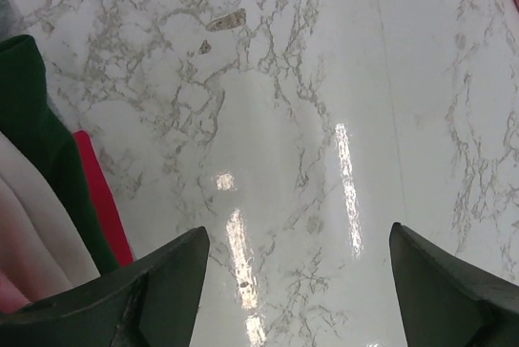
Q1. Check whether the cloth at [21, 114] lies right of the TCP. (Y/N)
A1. N

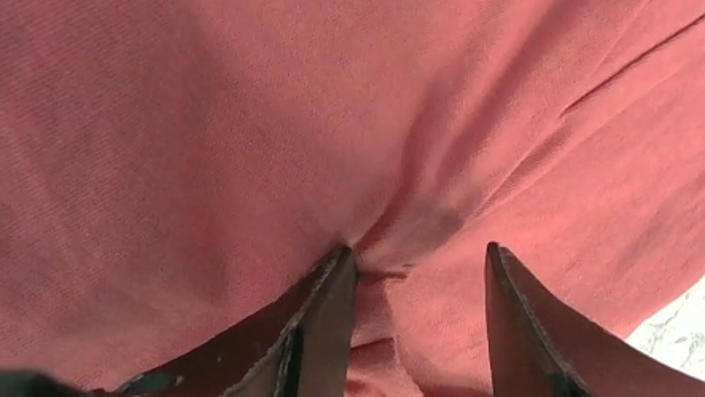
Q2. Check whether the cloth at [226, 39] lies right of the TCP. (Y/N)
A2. N

